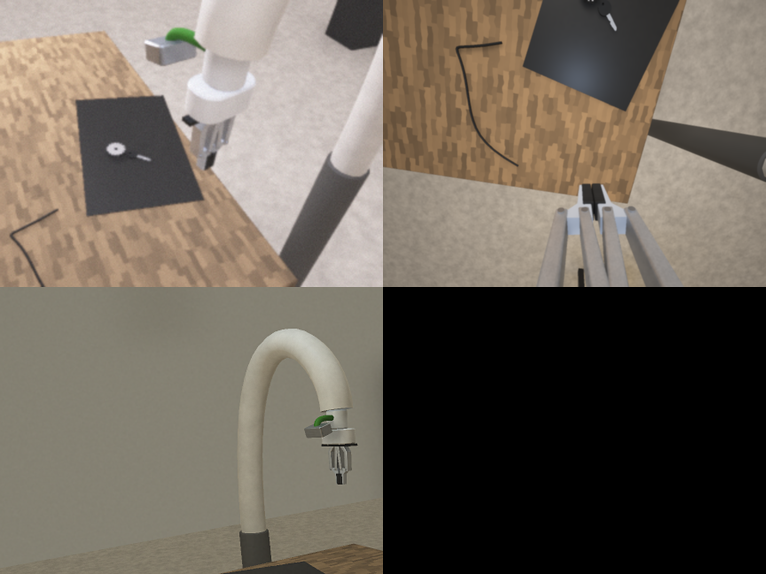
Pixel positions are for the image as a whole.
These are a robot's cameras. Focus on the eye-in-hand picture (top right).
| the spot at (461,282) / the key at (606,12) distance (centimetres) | 234.0 |
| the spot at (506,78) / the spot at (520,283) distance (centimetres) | 199.5 |
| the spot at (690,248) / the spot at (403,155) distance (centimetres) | 203.9 |
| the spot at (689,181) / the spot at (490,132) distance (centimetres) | 150.1 |
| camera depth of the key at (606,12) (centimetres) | 25.5 |
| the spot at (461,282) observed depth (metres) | 1.512 |
